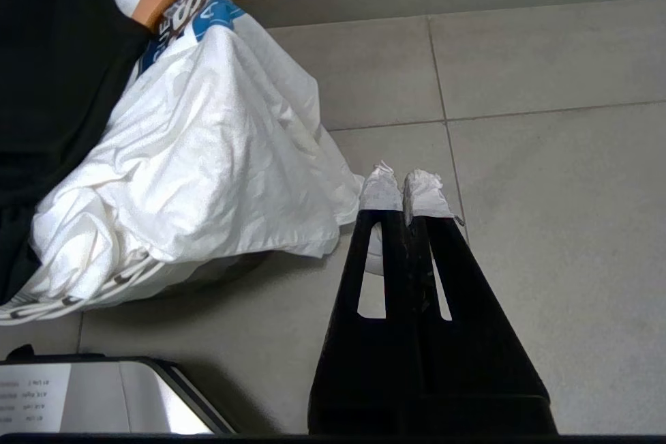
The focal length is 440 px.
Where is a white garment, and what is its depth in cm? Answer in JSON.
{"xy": [214, 179], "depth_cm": 35.6}
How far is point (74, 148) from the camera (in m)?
0.383
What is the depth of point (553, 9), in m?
0.870
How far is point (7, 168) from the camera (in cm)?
36.9
